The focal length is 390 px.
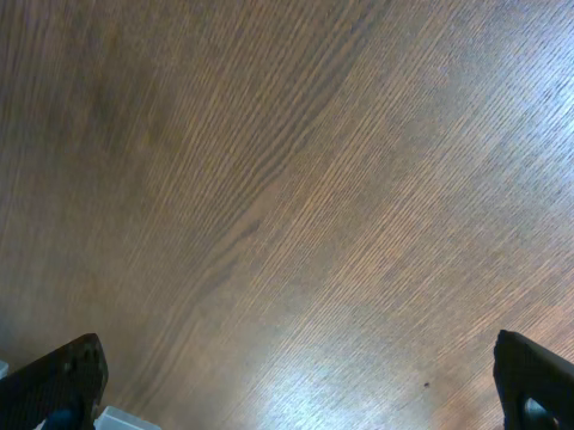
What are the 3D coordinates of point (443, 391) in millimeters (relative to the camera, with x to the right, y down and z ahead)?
(134, 151, 329)

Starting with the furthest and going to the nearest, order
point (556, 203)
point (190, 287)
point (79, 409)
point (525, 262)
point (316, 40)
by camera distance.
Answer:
1. point (190, 287)
2. point (525, 262)
3. point (556, 203)
4. point (316, 40)
5. point (79, 409)

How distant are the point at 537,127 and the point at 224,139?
0.192 meters

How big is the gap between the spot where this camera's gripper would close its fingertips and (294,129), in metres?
0.175

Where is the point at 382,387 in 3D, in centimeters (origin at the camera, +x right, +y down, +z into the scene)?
(8.3, 15.0, 33.5)

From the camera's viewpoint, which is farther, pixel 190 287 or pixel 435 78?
pixel 190 287

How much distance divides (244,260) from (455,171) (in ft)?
0.525

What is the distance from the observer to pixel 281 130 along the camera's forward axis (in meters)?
0.247

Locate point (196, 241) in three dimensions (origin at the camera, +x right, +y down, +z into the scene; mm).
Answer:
(-67, 20, 292)

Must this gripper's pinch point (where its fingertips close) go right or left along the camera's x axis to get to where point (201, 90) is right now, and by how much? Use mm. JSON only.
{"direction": "left", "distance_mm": 54}

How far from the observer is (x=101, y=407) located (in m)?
0.391

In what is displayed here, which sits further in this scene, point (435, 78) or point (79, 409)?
point (435, 78)

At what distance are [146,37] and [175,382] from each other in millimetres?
296

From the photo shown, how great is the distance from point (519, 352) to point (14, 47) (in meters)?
0.306

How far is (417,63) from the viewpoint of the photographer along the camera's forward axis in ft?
0.721

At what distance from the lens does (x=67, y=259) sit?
0.315 m

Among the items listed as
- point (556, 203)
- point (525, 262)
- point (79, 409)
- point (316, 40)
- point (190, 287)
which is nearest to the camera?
point (79, 409)

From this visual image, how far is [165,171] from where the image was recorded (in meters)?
0.269

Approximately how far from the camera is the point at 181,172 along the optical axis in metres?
0.268

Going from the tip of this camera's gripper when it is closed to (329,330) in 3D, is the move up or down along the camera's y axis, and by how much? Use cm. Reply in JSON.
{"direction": "down", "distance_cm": 5.9}

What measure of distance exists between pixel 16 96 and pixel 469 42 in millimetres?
286

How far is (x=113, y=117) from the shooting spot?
0.841 feet

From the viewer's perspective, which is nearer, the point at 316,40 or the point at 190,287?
the point at 316,40

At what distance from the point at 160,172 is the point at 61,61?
91mm

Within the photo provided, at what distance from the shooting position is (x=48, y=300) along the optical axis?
1.107 ft

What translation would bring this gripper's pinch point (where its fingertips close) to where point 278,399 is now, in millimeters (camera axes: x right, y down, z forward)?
(-9, 136, 262)

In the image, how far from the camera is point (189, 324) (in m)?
0.330
